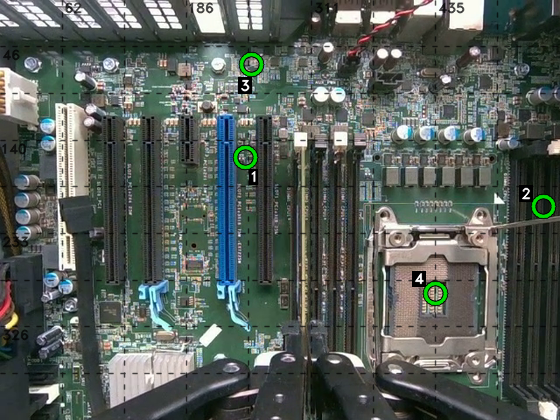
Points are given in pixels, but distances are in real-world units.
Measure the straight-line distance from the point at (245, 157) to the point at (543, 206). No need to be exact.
17 cm.
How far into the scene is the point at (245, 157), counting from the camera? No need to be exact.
19 cm.
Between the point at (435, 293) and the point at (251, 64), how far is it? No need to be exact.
16 cm.
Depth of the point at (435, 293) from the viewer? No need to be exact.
19 cm.
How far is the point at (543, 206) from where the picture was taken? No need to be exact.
20 cm.
